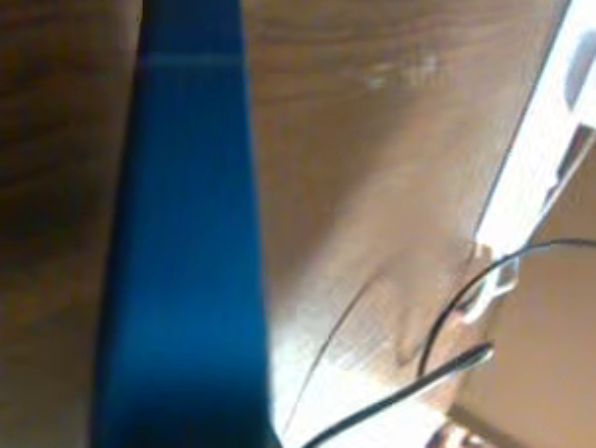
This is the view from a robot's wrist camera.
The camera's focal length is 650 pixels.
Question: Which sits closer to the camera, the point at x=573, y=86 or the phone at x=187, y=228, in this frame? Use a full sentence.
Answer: Comparing the point at x=573, y=86 and the phone at x=187, y=228, the smaller distance from the camera belongs to the phone at x=187, y=228.

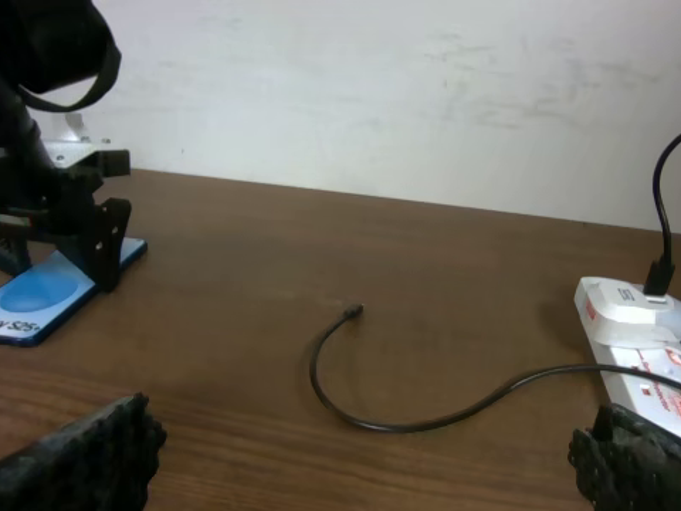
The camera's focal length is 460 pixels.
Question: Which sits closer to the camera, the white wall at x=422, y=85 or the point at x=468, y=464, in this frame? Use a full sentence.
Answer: Comparing the white wall at x=422, y=85 and the point at x=468, y=464, the smaller distance from the camera belongs to the point at x=468, y=464.

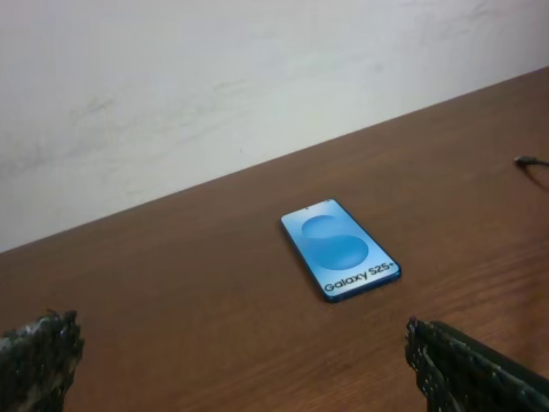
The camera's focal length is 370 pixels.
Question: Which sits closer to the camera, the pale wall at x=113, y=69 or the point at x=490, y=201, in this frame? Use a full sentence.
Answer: Comparing the pale wall at x=113, y=69 and the point at x=490, y=201, the smaller distance from the camera belongs to the point at x=490, y=201.

